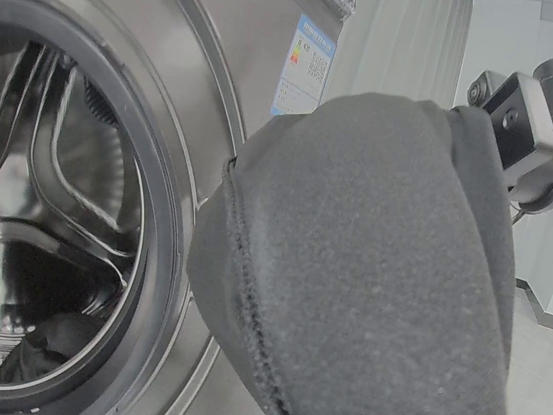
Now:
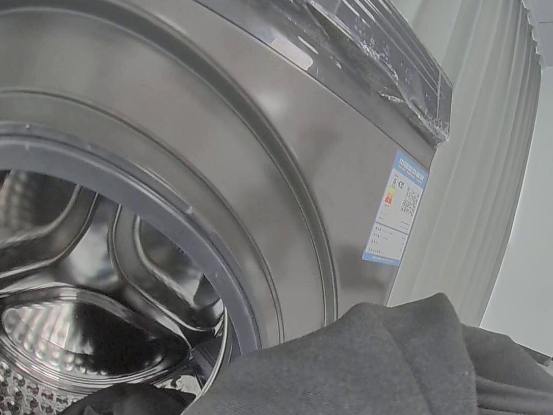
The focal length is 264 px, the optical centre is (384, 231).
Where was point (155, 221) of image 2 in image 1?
[74, 53]
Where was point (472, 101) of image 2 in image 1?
[398, 20]
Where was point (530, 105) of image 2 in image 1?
[460, 32]
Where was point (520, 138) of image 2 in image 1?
[449, 64]
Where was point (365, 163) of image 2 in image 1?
[269, 19]
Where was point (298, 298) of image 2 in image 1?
[206, 146]
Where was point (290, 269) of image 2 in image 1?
[197, 113]
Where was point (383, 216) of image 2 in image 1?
[290, 74]
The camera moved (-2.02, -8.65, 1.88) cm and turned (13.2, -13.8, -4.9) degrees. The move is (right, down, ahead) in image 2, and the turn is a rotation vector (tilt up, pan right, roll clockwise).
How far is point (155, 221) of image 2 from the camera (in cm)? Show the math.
Match in image 1: (74, 53)
Lens distortion: too large to triangulate
Depth by eye ~ 11.6 cm
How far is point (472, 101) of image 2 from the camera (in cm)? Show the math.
Match in image 1: (398, 20)
Lens distortion: too large to triangulate
Depth by eye ~ 120.7 cm
